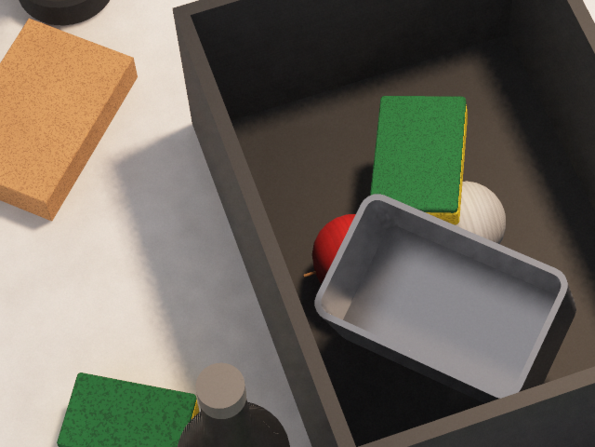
> How much distance separates the camera from the spot at pixel x=489, y=372 (metres)? Round it. Just the number.
1.3
> Depth estimate for the sponge at pixel x=421, y=153, please. [metres] Round it. Just the number.
1.4
> I'd like to know the distance between the spot at pixel x=361, y=117 and the spot at pixel x=581, y=439. [metres] Round it. Just the number.
0.4
> If you measured from the camera, would the spot at pixel x=373, y=65 or the spot at pixel x=581, y=439 be closer?
spot at pixel x=581, y=439
> What depth would a depth sensor at the camera report for the box at pixel x=55, y=113 (metres)? Round it. Just the number.
1.5
> Is distance camera to the spot at pixel x=546, y=128 smaller than 1.1 metres? Reply YES or NO.
NO
> How far from the camera would you say the bin at pixel x=445, y=301 is (metres)? Round it. Just the number.
1.3
> Which lies at a shorter distance from the camera: the spot at pixel x=361, y=117 or the spot at pixel x=573, y=441?
spot at pixel x=573, y=441
